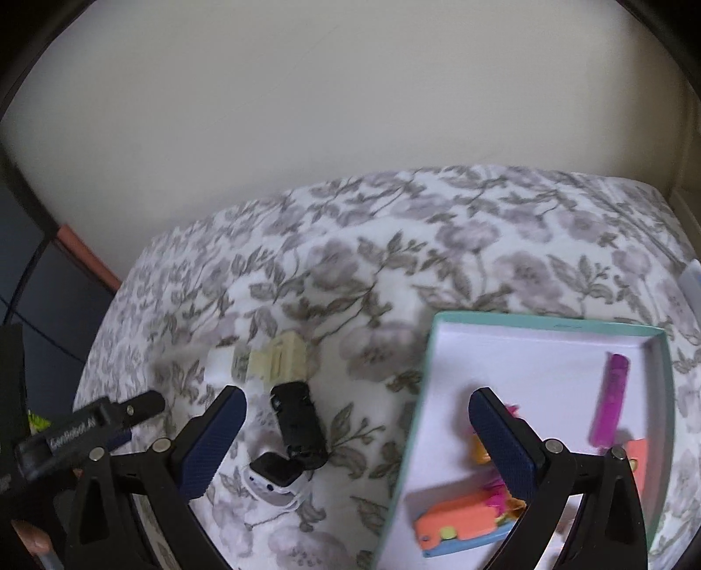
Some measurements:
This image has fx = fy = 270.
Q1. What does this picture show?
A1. A gripper with dark blue pads reaches over a floral-patterned fabric surface holding a few small objects and a white tray with a teal rim that contains colorful items.

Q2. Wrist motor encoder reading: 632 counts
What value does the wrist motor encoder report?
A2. The wrist motor encoder reports 632 counts.

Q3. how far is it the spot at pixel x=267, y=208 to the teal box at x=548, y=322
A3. Around 45.0 cm.

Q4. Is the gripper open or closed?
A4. Open

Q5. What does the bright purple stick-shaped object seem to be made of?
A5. Plastic

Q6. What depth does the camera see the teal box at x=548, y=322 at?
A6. Around 16.8 cm.

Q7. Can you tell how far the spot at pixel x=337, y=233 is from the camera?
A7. Around 32.1 cm.

